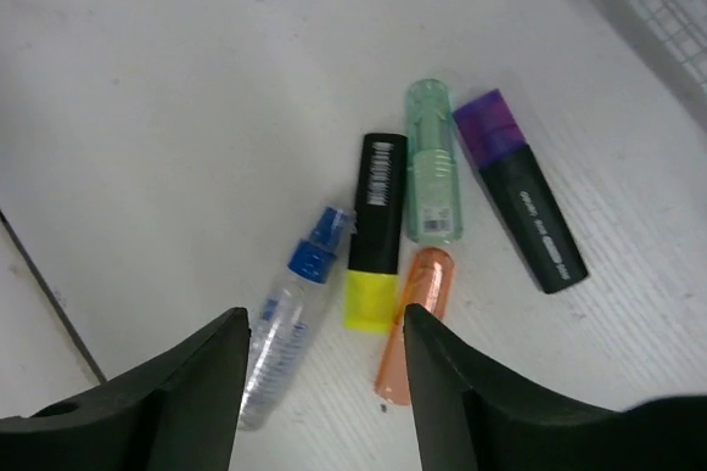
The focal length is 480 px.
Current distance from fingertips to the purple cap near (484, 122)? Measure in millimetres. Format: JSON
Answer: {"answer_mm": 141}
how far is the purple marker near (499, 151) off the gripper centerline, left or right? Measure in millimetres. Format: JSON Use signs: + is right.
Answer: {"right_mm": 82}
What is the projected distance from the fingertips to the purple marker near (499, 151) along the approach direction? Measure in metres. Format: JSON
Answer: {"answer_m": 0.107}
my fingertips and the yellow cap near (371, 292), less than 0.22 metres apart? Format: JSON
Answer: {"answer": true}
